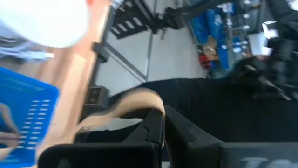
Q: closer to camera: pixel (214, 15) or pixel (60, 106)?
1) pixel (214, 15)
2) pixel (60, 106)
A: 2) pixel (60, 106)
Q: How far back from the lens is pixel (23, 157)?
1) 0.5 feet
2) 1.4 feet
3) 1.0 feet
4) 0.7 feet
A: 4) 0.7 feet
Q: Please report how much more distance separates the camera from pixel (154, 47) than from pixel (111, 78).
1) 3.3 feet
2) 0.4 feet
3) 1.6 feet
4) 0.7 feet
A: 1) 3.3 feet
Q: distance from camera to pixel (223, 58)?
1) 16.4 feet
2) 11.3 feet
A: 1) 16.4 feet
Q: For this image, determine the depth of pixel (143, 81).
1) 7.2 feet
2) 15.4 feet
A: 1) 7.2 feet
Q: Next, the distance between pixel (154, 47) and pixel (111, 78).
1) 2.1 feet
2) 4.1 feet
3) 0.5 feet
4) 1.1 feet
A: 2) 4.1 feet
